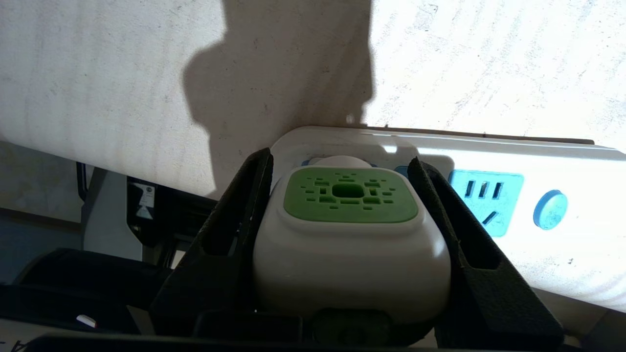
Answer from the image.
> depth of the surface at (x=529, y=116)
approx. 16.4cm
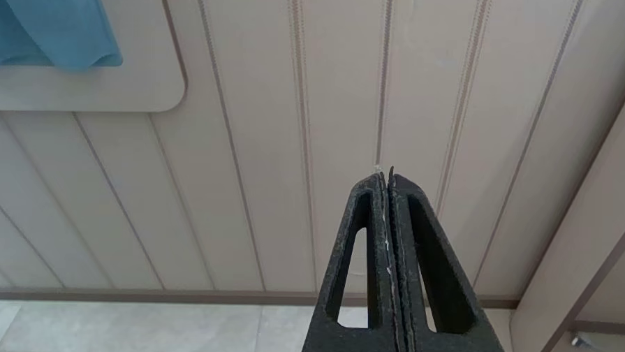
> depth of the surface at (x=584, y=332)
approx. 90.5cm
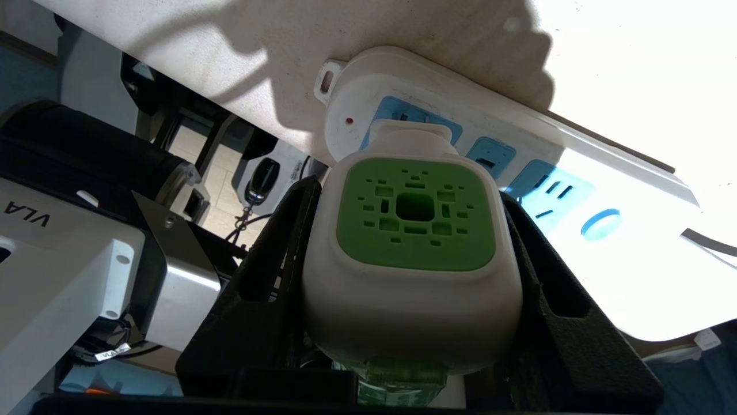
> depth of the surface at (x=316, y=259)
approx. 8.4cm
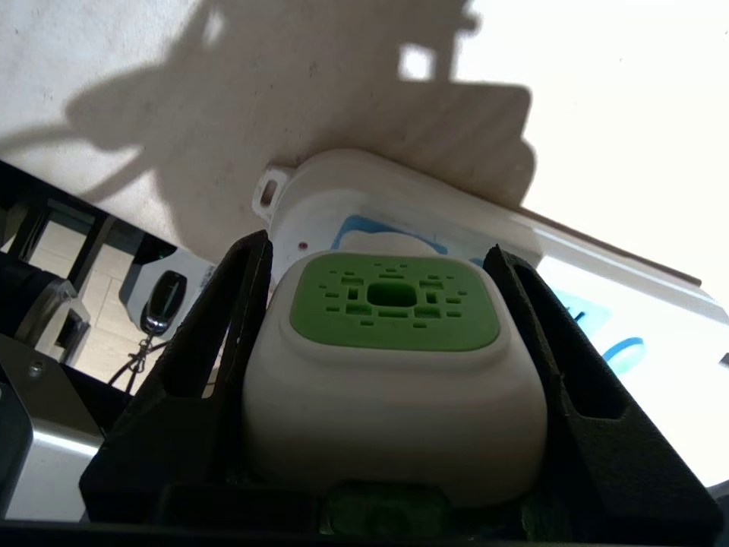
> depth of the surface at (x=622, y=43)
approx. 14.4cm
